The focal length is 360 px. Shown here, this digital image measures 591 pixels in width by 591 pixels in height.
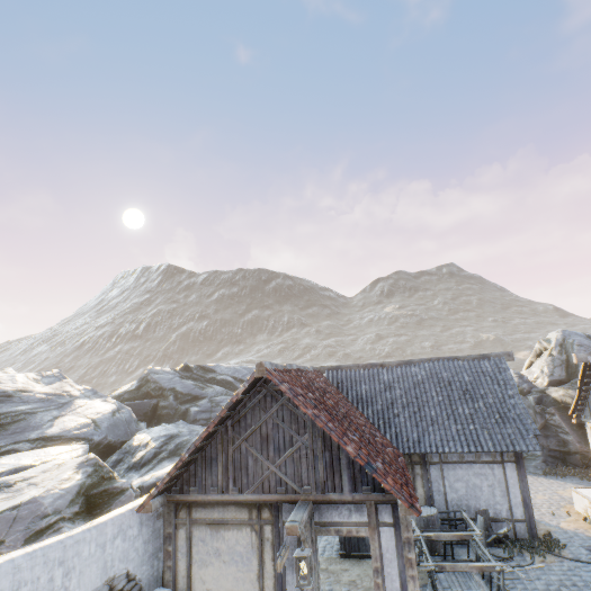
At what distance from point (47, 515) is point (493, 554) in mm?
12629

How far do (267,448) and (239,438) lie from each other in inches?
28.4

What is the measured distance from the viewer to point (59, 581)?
6578 millimetres

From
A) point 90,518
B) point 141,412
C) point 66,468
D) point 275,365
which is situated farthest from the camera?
point 141,412

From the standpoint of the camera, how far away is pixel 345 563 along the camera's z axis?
10899 mm

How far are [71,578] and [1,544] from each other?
11.6 feet

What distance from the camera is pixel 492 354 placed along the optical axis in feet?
46.5

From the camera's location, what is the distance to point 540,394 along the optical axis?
20697 mm

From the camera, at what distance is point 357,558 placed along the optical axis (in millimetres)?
11125

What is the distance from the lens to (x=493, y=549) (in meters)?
11.1

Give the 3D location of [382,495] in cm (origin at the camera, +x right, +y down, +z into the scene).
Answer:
(185, 433, 759)

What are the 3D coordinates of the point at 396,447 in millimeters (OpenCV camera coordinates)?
(3434, 5237, 12087)

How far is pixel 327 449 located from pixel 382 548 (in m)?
2.33

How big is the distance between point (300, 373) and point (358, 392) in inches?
173

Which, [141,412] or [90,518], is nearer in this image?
[90,518]

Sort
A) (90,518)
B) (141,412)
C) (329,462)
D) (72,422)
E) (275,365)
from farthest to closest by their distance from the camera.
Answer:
(141,412)
(72,422)
(90,518)
(275,365)
(329,462)

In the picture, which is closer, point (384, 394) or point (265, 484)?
point (265, 484)

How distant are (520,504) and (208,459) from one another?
1042 centimetres

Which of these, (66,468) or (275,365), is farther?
(66,468)

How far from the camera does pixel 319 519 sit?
316 inches

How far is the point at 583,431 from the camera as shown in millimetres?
18697

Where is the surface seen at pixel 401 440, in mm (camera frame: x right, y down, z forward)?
(3635, 5076, 12255)

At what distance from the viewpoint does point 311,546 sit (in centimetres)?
767
